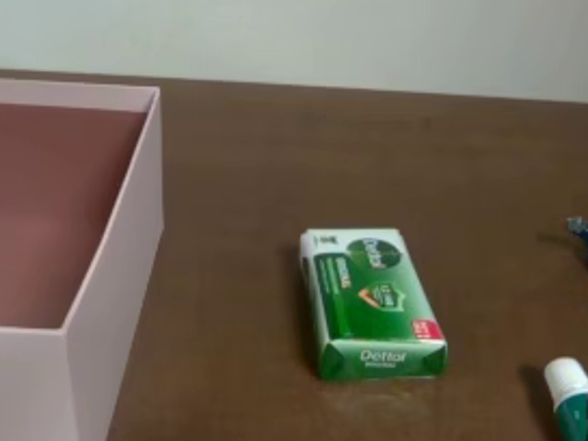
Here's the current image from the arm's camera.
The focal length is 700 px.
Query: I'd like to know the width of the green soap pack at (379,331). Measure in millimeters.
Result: 55 mm, roughly.
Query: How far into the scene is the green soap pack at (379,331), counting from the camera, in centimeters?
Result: Looks like 31.5 cm.
